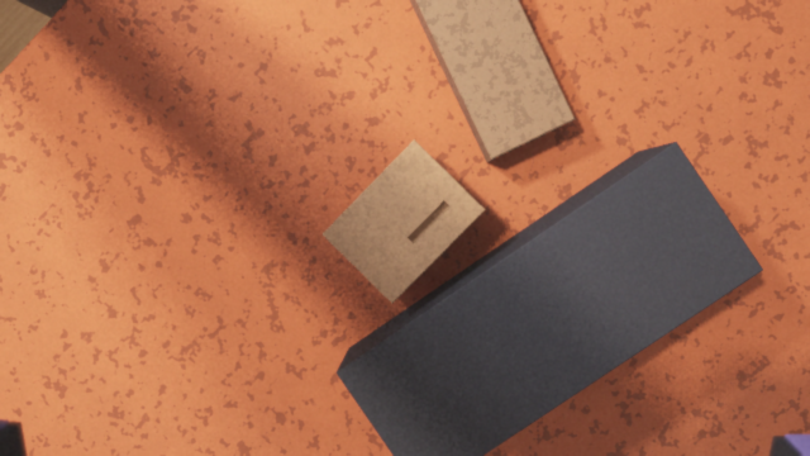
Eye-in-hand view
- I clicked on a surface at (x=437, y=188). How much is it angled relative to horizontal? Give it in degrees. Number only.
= 0
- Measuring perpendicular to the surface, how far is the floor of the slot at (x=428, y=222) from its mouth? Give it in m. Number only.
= 0.004
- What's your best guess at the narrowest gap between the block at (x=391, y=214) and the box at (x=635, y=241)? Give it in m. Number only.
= 0.013
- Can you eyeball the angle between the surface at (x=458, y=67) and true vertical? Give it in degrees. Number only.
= 89
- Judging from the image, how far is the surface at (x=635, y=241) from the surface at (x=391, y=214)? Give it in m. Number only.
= 0.128
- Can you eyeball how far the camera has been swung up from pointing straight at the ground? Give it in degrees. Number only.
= 3
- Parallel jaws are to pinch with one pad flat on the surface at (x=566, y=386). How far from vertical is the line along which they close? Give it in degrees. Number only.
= 0
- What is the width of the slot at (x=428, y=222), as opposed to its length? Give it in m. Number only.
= 0.005
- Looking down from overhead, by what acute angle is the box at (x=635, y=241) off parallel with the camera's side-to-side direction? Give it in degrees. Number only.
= 35
